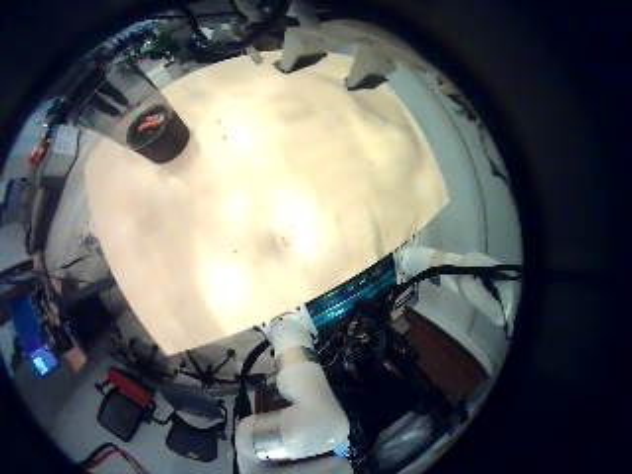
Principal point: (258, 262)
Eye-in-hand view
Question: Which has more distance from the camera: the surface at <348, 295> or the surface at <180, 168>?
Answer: the surface at <348, 295>

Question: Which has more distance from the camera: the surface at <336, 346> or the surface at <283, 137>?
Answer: the surface at <336, 346>

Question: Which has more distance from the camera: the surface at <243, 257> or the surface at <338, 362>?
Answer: the surface at <338, 362>

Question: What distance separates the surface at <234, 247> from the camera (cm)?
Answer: about 31.2 centimeters

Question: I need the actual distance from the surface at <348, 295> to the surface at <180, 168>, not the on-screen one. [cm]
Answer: about 55.5 centimeters

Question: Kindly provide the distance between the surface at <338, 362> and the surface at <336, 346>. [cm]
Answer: about 14.1 centimeters

